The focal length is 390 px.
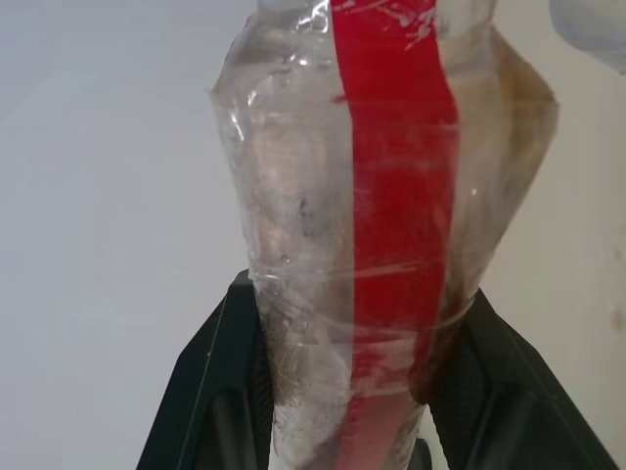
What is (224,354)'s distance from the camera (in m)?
0.064

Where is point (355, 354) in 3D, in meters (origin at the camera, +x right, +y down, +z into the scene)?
(0.007, 0.019, 0.063)

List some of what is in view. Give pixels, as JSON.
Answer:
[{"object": "red label strip", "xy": [396, 196]}]

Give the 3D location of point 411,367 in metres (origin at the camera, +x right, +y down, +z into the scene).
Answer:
(0.016, 0.022, 0.065)

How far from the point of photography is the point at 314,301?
6.1cm

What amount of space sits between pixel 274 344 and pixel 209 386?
14 mm

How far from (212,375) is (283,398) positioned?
0.021m

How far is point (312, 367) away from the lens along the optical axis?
0.067 m

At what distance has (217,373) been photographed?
0.203ft

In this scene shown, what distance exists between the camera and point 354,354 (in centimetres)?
6.3

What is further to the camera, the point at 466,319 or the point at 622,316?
the point at 622,316

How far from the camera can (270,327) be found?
6.8 centimetres

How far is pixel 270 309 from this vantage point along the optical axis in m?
0.066

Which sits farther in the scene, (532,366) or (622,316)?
(622,316)

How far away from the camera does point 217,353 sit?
6.4 centimetres
